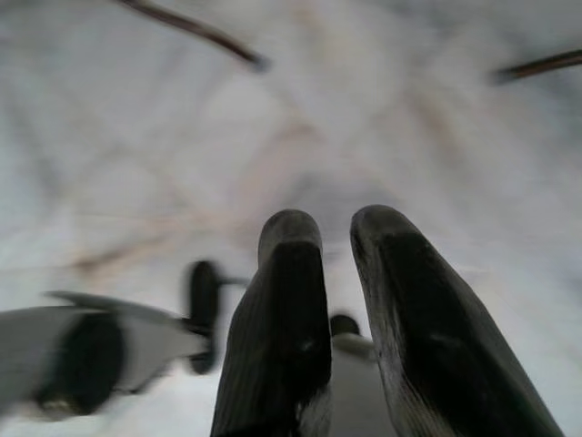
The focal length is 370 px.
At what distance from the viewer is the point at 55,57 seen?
78.3cm

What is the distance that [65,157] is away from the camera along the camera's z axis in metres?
0.757

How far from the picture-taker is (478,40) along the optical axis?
73.3 cm

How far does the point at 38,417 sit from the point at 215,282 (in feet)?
1.376

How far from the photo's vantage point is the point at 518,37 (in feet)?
2.406

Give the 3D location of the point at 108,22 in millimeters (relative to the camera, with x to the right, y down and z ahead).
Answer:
(-384, -412, 777)

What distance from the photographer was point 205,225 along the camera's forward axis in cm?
68.3

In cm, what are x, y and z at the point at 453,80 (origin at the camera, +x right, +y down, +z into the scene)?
(33.2, -26.8, 72.3)

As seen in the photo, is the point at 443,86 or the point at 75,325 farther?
the point at 443,86

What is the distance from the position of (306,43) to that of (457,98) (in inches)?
12.74

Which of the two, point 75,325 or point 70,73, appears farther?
point 70,73

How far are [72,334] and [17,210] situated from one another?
0.646m

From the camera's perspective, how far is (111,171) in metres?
0.741

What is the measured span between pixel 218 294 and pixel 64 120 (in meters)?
0.502

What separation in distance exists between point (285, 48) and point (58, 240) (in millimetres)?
599

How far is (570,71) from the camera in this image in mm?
722

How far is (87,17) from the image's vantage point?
78.3 cm

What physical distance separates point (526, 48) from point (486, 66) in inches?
3.56

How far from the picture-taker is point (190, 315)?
0.601 m

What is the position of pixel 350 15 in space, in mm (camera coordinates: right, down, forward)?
(128, -405, 737)

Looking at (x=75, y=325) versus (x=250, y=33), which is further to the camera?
(x=250, y=33)
